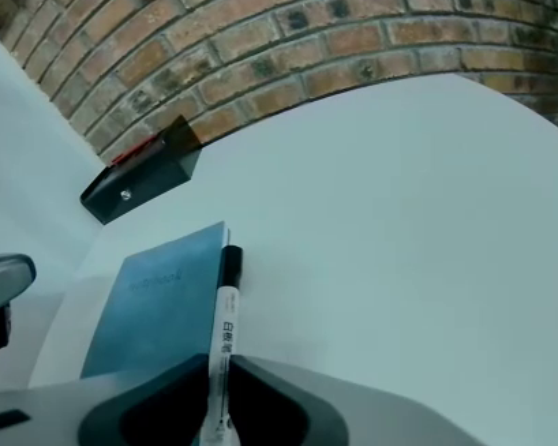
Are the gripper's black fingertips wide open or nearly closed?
Nearly closed, with a narrow gap
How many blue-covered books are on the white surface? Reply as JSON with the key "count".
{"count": 1}
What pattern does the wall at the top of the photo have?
Rows of bricks with mortar lines
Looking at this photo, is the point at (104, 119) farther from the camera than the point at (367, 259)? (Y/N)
Y
